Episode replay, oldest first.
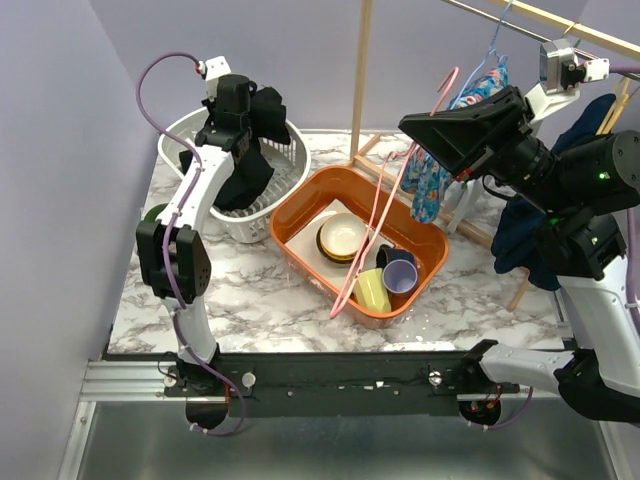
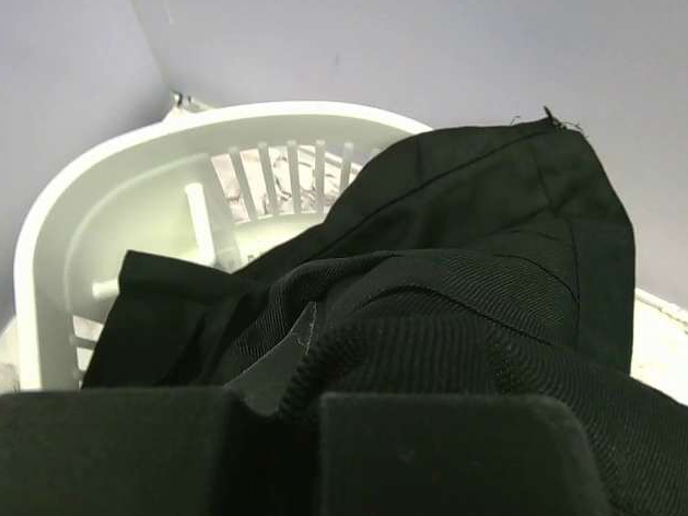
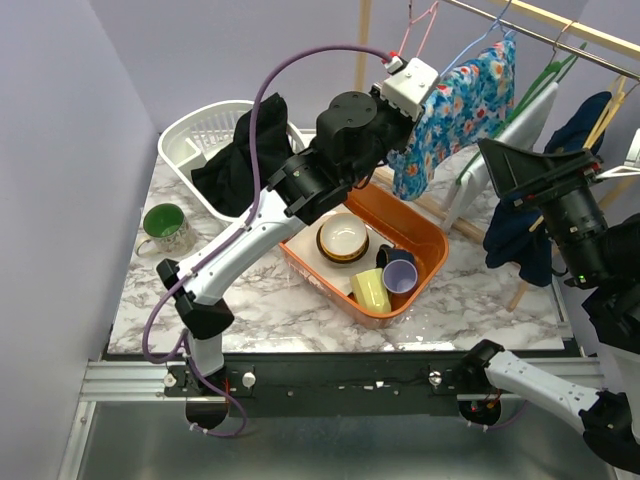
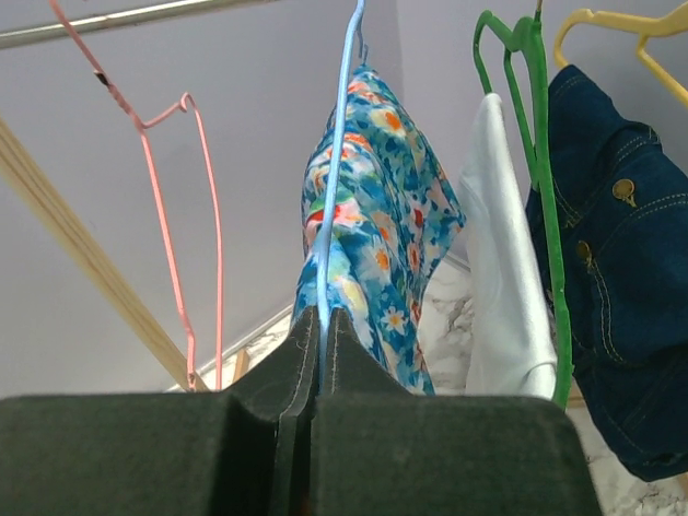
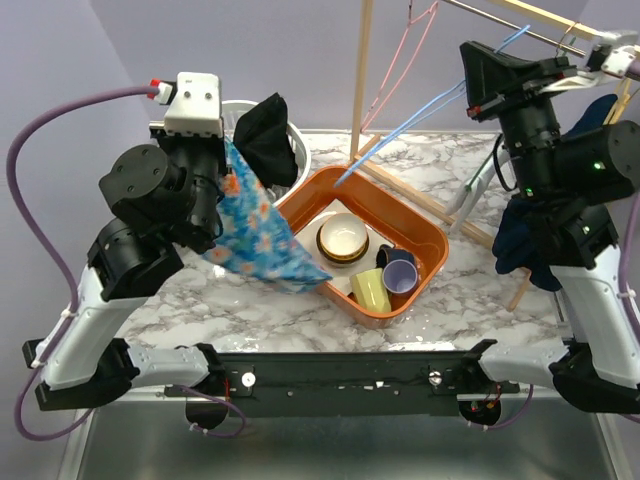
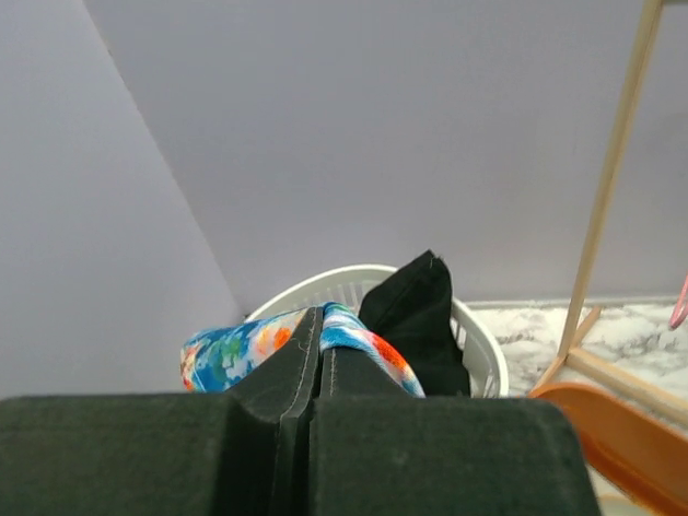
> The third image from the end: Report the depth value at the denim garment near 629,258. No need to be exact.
353 millimetres
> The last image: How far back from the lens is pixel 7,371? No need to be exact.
436 millimetres
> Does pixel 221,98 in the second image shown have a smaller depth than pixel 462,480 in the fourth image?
no
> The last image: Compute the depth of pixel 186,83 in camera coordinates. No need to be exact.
645 millimetres
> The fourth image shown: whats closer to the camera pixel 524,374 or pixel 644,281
pixel 524,374
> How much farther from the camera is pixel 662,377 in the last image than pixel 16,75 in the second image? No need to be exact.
347 millimetres
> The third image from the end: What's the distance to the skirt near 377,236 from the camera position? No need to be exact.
248 millimetres
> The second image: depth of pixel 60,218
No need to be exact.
279 millimetres
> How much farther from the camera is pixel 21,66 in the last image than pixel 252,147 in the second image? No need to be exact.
153 millimetres
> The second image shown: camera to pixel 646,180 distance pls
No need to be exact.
337 millimetres
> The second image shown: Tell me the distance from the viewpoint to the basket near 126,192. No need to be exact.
312 millimetres
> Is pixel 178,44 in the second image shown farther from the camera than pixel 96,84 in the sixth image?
no
